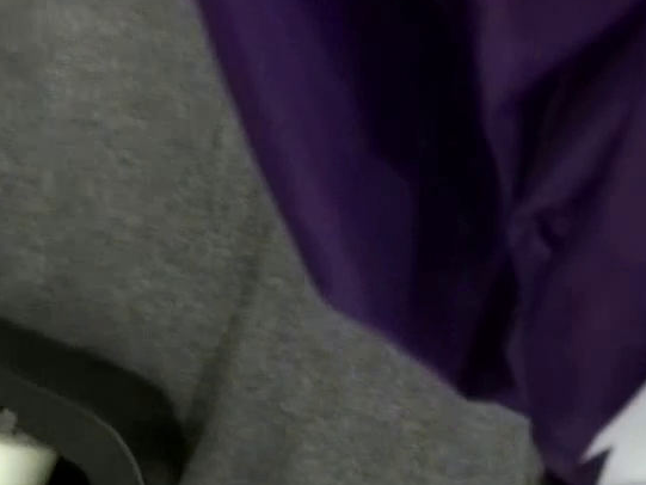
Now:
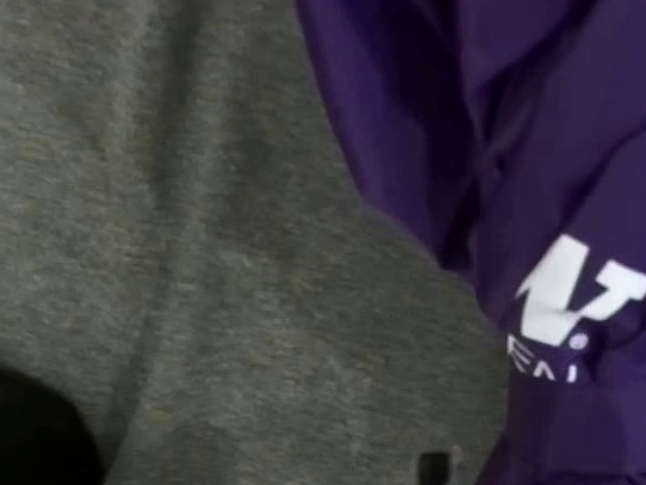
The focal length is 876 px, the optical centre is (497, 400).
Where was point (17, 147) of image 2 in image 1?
[135, 173]
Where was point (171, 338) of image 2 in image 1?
[254, 332]
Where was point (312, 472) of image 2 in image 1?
[370, 449]
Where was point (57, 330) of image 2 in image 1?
[155, 328]
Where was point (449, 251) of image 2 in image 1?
moved
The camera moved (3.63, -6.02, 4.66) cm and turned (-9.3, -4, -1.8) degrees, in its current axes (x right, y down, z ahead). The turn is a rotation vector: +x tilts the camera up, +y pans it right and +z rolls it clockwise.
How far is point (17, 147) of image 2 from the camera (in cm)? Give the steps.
Match in image 1: (135, 173)
Lens distortion: small
Corrected for the turn = (135, 173) rotated by (9.3, 4, 1.8) degrees = (196, 11)
Parallax in x = 196 - 17 = 179 px
Pixels from centre = 196 - 497 = -301 px
Depth = (focal length × move right - pixels from centre × move ahead) / parallax = (876 × 3.63 - (-301) × 4.66) / 179 = (3179.88 - (-1402.66)) / 179 = 4582.54 / 179 = 25.6 cm
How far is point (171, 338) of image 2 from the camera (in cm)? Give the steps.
Match in image 1: (254, 332)
Lens distortion: small
Corrected for the turn = (254, 332) rotated by (9.3, 4, 1.8) degrees = (318, 181)
Parallax in y = 181 - 338 = -157 px
Pixels from centre = 181 - 400 = -219 px
Depth = (focal length × move down - pixels from centre × move ahead) / parallax = (876 × (-6.02) - (-219) × 4.66) / (-157) = (-5273.52 - (-1020.54)) / (-157) = -4252.98 / (-157) = 27.1 cm
